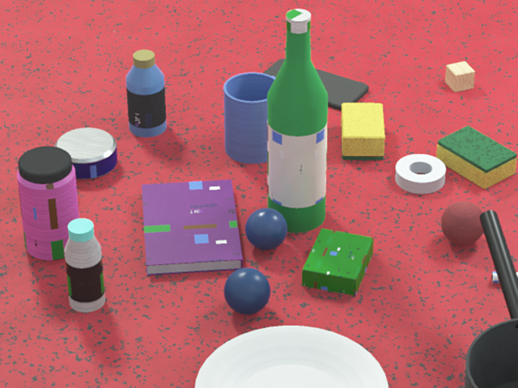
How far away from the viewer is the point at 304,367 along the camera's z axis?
71.99 inches

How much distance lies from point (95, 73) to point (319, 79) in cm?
53.4

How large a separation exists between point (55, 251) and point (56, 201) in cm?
7.7

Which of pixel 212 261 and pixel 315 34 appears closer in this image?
pixel 212 261

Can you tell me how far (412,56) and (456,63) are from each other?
99mm

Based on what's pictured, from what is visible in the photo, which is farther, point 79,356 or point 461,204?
point 461,204

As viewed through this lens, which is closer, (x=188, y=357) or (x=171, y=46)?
(x=188, y=357)

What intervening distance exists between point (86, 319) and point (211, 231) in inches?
8.48

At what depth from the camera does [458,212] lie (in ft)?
6.536

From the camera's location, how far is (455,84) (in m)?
2.317

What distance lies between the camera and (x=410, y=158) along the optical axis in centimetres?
215.3

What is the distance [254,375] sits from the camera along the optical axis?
1818mm

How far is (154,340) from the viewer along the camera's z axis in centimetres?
187.5

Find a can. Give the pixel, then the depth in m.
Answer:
[90, 152], 2.140 m

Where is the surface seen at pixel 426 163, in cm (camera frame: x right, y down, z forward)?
(22.8, -4.1, 214.6)

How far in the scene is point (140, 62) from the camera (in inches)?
85.69

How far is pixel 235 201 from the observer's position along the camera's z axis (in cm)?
210.5

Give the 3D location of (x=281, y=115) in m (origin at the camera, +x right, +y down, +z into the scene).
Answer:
(0.028, -0.098, 1.950)
